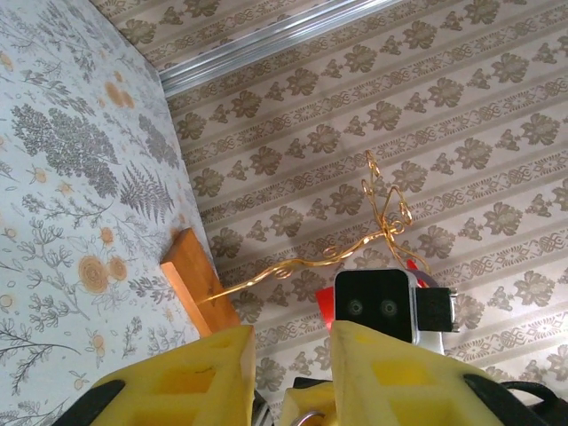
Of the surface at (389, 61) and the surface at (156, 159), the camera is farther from the surface at (389, 61).
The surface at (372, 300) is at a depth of 18.5 cm.
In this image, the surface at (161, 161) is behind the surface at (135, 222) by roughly 15.5 cm.
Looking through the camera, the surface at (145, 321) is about 39.7 cm away.
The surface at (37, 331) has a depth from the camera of 26.1 cm.
